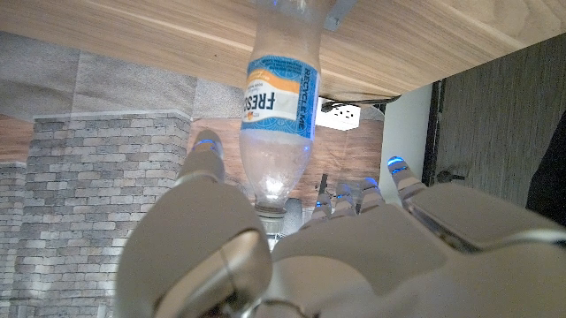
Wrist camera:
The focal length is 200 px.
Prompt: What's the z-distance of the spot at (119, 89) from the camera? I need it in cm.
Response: 43.1

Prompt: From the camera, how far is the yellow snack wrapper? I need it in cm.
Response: Not in the image

